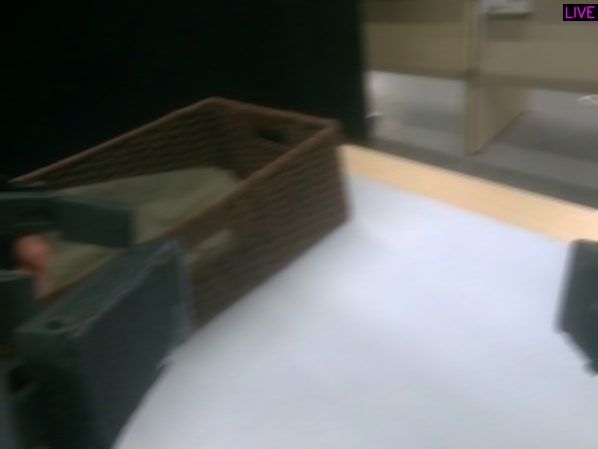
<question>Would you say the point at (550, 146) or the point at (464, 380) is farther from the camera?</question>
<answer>The point at (550, 146).</answer>
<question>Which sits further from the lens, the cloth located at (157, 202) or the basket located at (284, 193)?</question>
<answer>The cloth.</answer>
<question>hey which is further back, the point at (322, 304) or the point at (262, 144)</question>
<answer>The point at (262, 144).</answer>
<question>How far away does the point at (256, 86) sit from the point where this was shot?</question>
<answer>1.367 m.</answer>
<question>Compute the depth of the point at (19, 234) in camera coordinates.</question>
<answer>0.222 m.</answer>
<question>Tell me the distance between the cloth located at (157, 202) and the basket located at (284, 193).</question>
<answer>0.231 m.</answer>
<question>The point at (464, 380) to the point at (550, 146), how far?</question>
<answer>1.838 m.</answer>
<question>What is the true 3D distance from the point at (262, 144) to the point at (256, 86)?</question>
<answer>0.885 m.</answer>
